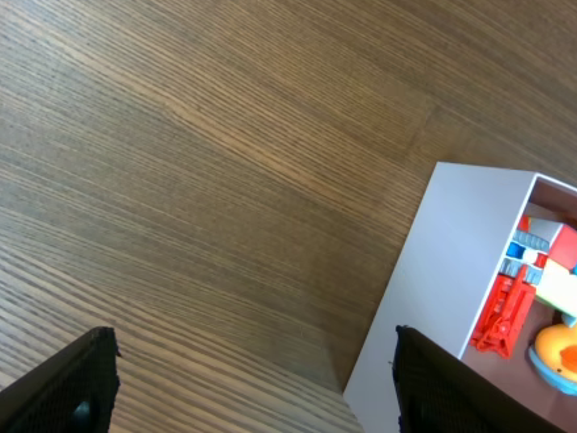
axial distance tip to the blue-and-orange duck toy at (575, 358) = 15.5 centimetres
lateral correction for the blue-and-orange duck toy at (575, 358) = 23.1 centimetres to the right
